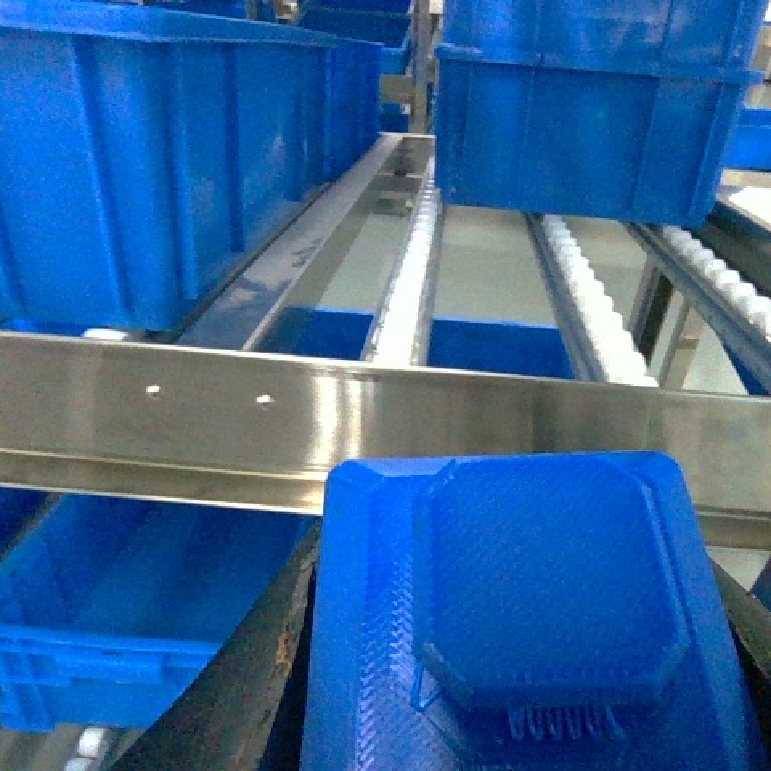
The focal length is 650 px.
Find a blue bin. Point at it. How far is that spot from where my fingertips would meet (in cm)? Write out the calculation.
Where the fingertips would meet: pixel (497, 549), depth ≈ 10.0 cm
Blue bin: pixel (519, 614), depth ≈ 6.4 cm
Ahead = object depth - fingertip depth = 6.4 - 10.0 = -3.6 cm
Right of the fingertips ≈ -0.1 cm
Down from the fingertips ≈ -0.2 cm
Total distance = √(ahead² + right² + down²) = √((-3.6)² + (-0.1)² + (-0.2)²) = 3.6 cm
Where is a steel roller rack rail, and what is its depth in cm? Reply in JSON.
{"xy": [188, 416], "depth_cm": 33.9}
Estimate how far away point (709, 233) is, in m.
0.775
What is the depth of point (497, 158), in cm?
74.0
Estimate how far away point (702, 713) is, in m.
0.069
